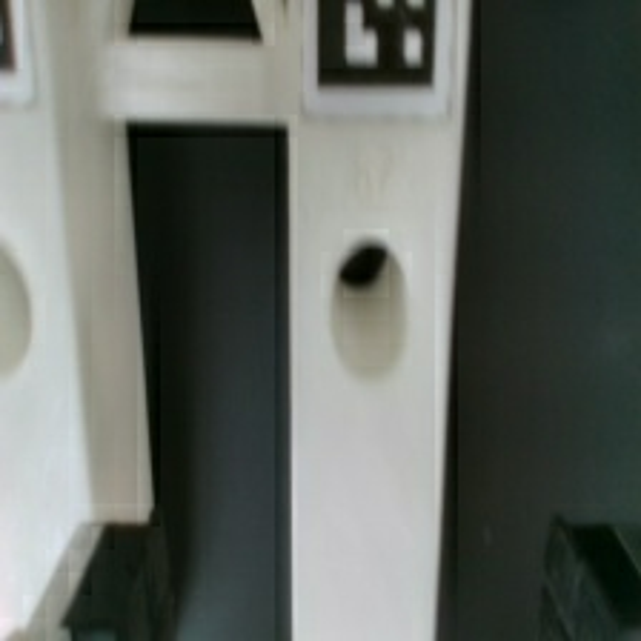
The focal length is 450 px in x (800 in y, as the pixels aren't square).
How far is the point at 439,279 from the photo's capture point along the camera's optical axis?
87 millimetres

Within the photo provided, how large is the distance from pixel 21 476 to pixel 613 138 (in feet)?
0.47

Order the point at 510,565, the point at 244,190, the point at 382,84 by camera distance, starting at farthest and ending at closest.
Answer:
the point at 510,565 → the point at 244,190 → the point at 382,84

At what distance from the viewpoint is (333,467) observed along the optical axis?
0.308 ft

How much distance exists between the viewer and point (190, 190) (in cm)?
11.3

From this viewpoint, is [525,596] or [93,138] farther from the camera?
[525,596]

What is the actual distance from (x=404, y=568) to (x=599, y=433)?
6.7 cm

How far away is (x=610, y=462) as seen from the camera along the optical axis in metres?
0.13

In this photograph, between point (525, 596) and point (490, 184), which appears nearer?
point (490, 184)

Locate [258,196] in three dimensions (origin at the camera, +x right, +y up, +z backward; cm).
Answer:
(-1.6, 1.7, -11.3)

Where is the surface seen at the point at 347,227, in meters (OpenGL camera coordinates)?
(0.004, 0.009, -0.086)

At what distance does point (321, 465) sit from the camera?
0.09 m

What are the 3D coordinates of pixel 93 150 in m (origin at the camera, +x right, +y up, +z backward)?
(-0.047, 0.019, -0.092)

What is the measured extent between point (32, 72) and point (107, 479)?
0.05 meters

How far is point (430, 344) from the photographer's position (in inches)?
3.52

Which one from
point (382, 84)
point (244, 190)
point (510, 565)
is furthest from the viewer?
point (510, 565)

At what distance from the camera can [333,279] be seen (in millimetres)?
88

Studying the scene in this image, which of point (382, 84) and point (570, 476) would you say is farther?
point (570, 476)

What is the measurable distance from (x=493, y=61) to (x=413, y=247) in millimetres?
41

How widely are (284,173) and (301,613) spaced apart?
2.28 inches

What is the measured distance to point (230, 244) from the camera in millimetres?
115

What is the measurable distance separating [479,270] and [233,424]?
7.0cm

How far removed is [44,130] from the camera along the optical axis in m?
0.08
